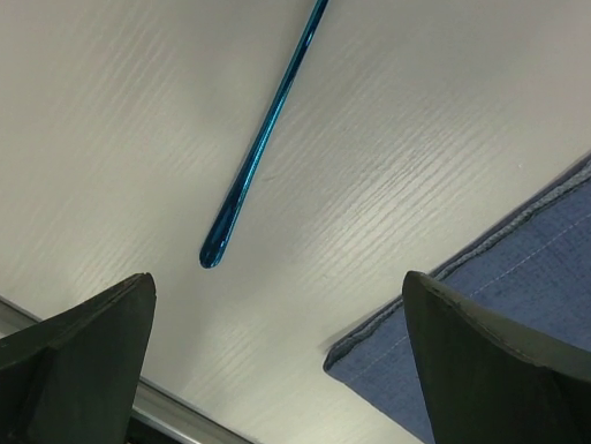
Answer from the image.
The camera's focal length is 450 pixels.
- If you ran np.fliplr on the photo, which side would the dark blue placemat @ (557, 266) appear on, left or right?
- left
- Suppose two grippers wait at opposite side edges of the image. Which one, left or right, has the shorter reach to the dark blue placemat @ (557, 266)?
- right
